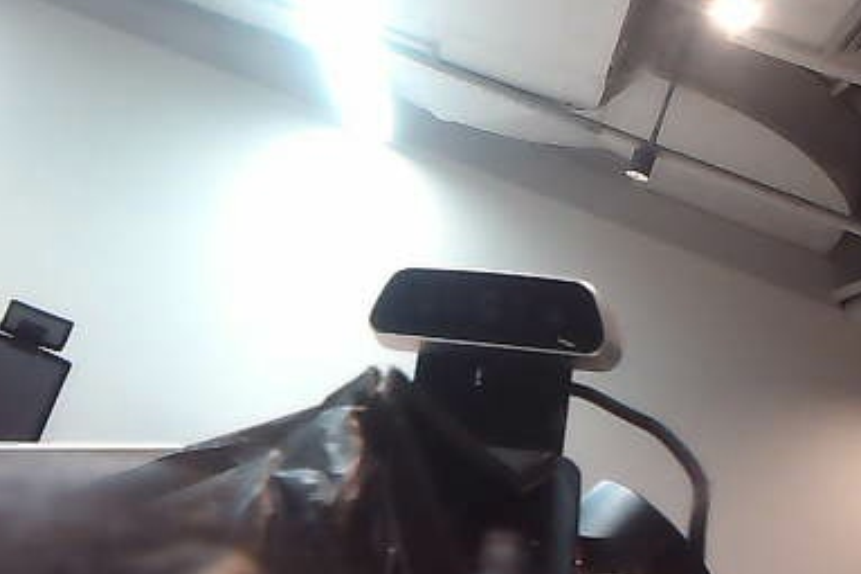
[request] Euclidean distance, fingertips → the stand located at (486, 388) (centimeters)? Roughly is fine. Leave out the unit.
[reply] 21
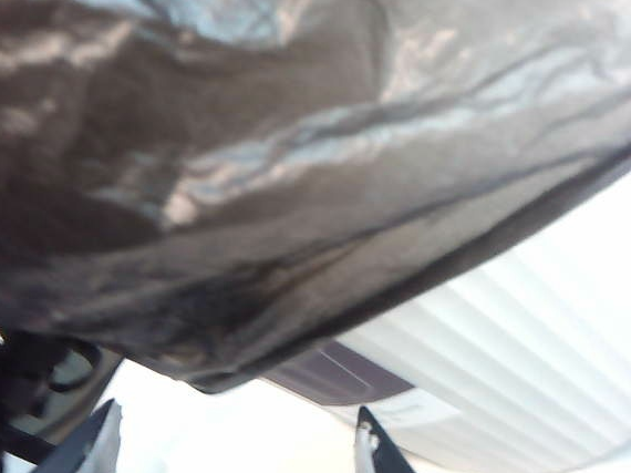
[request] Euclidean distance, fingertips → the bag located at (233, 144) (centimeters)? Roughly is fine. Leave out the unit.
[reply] 5
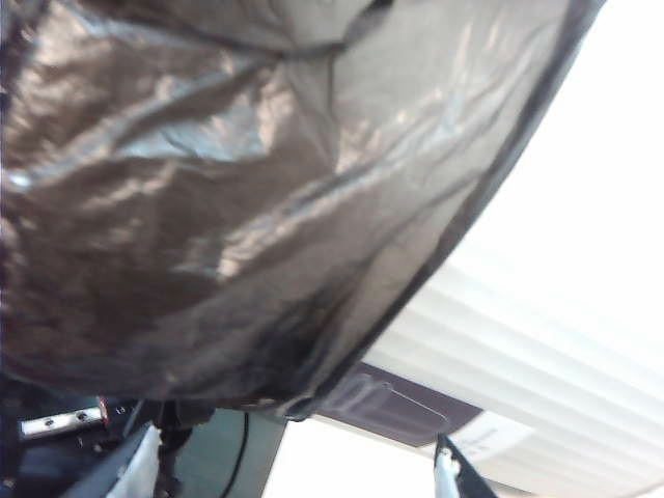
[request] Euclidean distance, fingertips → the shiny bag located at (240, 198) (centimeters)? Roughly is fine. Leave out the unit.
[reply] 5
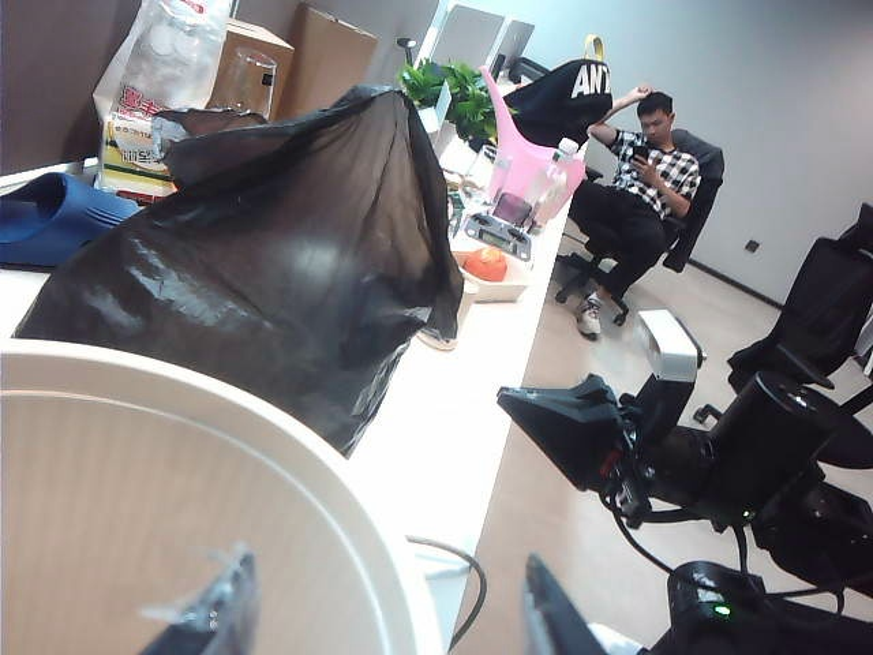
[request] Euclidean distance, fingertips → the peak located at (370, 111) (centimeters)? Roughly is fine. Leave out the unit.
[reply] 31
